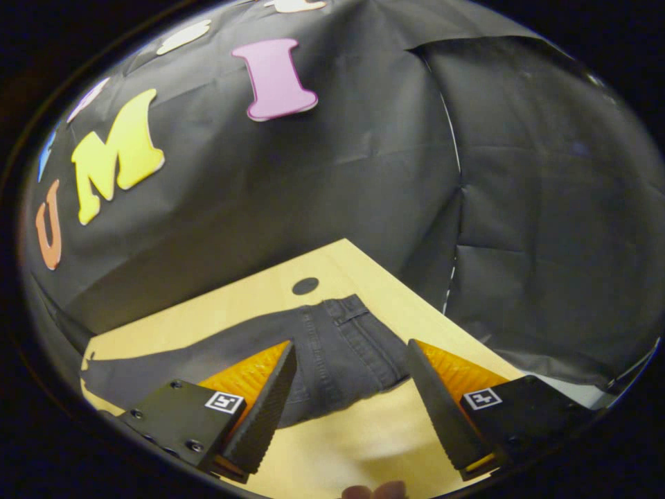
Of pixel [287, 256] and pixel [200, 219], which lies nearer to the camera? Pixel [200, 219].
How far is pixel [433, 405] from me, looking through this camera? 7.2 centimetres.
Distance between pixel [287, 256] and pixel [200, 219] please 24.0 centimetres.
